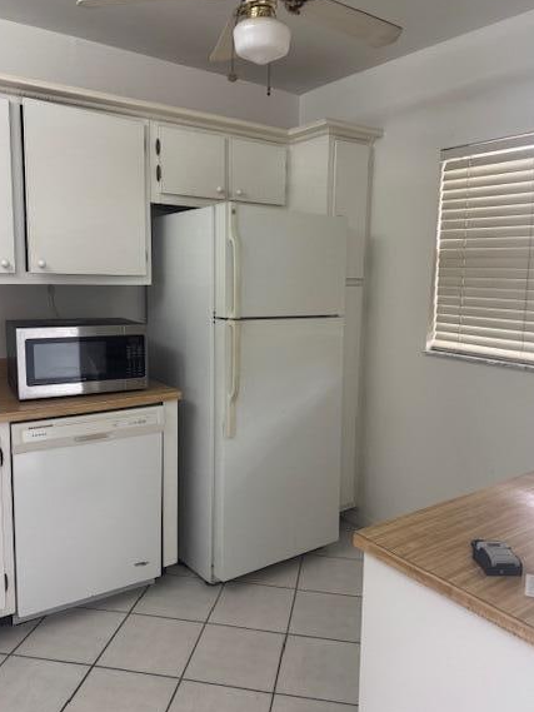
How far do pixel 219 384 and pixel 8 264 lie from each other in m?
0.98

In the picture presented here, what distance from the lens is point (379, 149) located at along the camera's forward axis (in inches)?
114

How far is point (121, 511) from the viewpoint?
92.1 inches

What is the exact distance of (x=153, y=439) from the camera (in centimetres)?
239

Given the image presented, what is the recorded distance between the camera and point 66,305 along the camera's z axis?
2733 millimetres

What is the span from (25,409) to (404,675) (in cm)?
157

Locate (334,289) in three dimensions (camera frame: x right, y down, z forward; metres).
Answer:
(0.32, -0.31, 2.59)

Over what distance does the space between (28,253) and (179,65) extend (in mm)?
1406

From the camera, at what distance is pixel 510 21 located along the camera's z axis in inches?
89.8

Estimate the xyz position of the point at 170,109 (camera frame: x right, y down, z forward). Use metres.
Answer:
(-0.44, -1.13, 2.50)

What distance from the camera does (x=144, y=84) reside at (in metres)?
2.81

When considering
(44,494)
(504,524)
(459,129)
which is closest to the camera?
(504,524)

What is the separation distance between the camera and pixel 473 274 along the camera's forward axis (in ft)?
8.16

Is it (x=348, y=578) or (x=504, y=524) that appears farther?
(x=348, y=578)

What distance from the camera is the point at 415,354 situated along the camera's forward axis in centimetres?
280

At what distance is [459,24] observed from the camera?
2356mm

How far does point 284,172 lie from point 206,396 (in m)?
1.35

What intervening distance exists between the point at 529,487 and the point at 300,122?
2670 millimetres

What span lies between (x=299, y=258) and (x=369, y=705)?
5.61ft

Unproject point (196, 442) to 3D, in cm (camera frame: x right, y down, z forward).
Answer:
(-32, 39, 252)

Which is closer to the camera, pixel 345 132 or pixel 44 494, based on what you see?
pixel 44 494

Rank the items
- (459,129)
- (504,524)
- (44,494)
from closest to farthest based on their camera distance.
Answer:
(504,524)
(44,494)
(459,129)

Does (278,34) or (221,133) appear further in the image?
(221,133)
